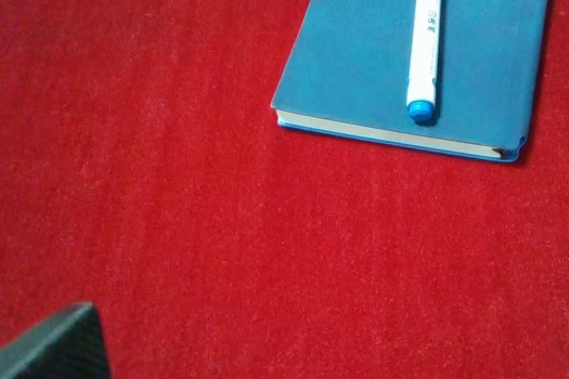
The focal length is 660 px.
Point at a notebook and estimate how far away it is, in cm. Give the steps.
Location: (343, 83)
Edge pixels: (308, 7), (541, 42)
Size in the image = √((541 − 308)² + (42 − 7)²) = 236 px
True size ≈ 15.4 cm
Distance = focal length × true size ÷ size in the image = 660 × 15.4 ÷ 236 = 43.1 cm
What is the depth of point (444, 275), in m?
0.361
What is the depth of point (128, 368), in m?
0.350
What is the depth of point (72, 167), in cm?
42.0
